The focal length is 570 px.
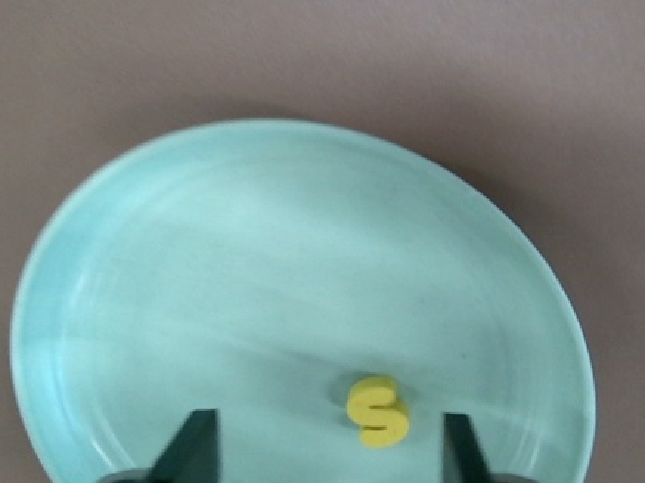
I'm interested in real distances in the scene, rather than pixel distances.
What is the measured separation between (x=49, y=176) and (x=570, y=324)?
7.26 inches

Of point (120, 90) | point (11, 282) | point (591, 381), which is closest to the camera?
point (591, 381)

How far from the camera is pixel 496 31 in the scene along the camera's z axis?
166 mm

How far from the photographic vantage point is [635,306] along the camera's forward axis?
7.22 inches

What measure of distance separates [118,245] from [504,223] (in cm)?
12.9

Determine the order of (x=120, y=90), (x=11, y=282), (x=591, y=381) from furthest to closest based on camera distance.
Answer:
1. (x=11, y=282)
2. (x=120, y=90)
3. (x=591, y=381)

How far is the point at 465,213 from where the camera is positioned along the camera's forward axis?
0.561 feet

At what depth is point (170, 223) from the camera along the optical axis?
0.657ft

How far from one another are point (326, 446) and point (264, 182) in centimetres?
10.6

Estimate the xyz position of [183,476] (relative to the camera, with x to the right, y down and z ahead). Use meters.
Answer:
(-0.030, 0.052, 0.129)

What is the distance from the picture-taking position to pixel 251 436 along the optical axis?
22.7cm

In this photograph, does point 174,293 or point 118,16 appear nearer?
point 118,16

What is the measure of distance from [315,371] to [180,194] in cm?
8.0

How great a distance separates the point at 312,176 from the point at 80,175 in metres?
0.086

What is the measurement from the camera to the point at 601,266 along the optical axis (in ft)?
0.595

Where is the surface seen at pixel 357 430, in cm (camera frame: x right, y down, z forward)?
(1.4, 7.2, 21.7)

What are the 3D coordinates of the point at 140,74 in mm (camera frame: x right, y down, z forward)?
(-59, -55, 192)

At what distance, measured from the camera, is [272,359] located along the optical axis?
8.44 inches

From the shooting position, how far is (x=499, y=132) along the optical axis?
175 millimetres

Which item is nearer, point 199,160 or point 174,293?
point 199,160

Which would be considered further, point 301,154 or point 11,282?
point 11,282

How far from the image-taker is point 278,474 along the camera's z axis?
0.231m

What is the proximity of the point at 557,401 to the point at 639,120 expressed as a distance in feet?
0.308
